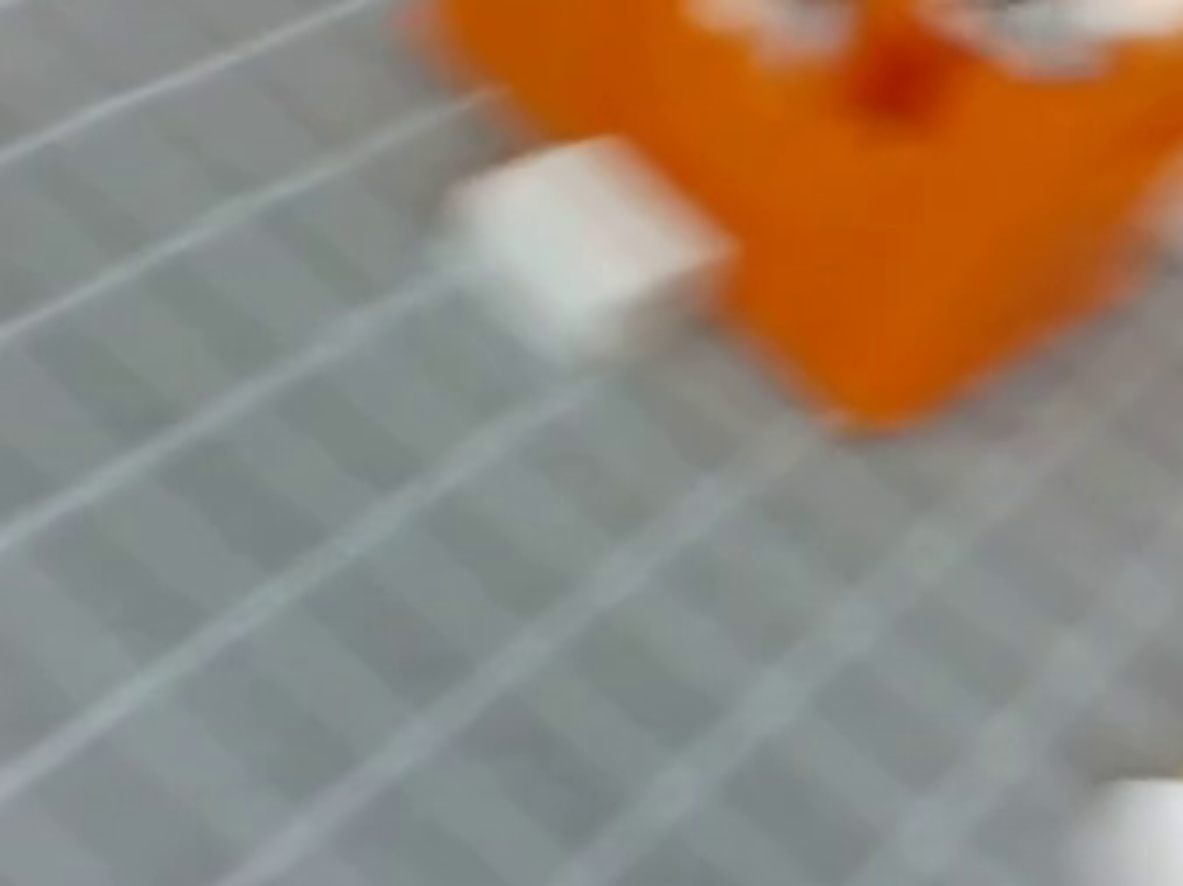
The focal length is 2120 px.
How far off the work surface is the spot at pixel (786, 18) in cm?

7.7

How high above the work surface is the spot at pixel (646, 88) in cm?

3.6

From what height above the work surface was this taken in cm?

36.5

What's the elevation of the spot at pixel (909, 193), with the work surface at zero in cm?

6.9

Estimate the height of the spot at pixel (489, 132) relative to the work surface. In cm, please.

0.0

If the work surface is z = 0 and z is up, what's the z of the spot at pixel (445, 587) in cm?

0.0

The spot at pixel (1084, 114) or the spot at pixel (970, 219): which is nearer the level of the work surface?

spot at pixel (970, 219)

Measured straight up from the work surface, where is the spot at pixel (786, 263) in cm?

2.7

